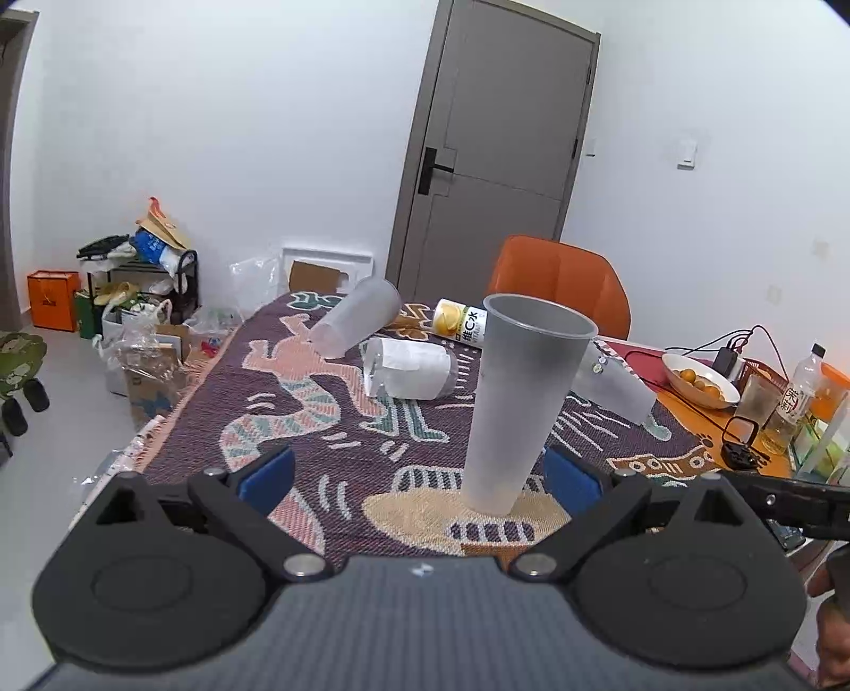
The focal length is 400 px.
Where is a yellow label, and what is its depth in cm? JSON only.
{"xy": [459, 330], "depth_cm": 59.5}
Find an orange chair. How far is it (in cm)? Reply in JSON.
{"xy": [558, 287], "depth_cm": 104.9}
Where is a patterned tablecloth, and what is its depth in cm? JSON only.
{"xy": [330, 425], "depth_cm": 38.0}
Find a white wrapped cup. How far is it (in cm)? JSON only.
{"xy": [409, 366], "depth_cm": 42.0}
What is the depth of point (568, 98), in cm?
155.6
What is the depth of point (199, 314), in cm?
162.0
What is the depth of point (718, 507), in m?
0.072
